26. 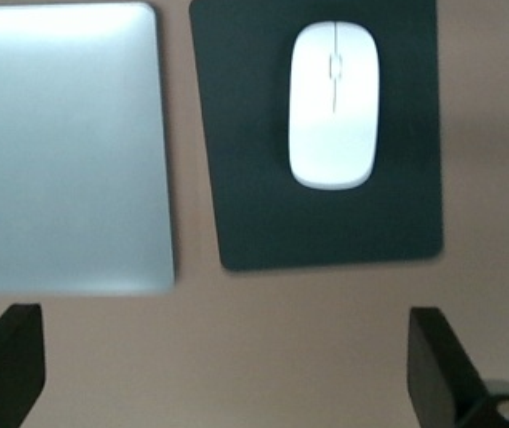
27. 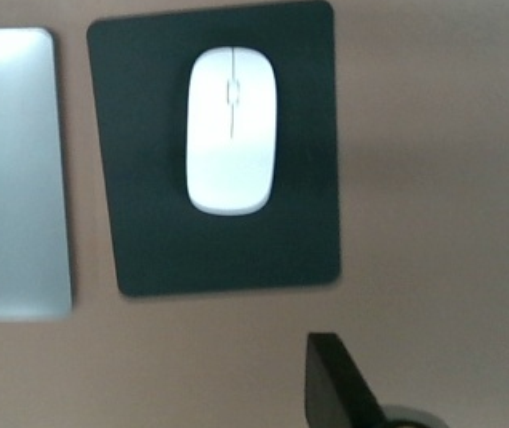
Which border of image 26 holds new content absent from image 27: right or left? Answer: left
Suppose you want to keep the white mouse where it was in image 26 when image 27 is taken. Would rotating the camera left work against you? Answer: no
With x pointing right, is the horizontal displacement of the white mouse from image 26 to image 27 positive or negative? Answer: negative
